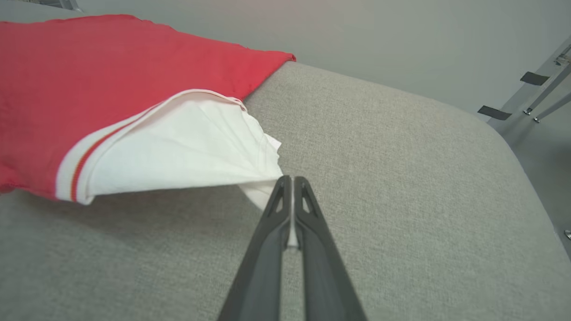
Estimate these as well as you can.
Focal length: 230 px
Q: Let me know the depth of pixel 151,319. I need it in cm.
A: 13.3 cm
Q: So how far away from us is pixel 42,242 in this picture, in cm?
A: 14.7 cm
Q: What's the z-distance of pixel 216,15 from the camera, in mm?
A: 546 mm
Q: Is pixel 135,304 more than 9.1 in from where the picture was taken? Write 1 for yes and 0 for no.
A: 0
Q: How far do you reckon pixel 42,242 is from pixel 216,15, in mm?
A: 570 mm
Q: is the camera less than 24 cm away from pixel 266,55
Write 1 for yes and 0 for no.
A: 0
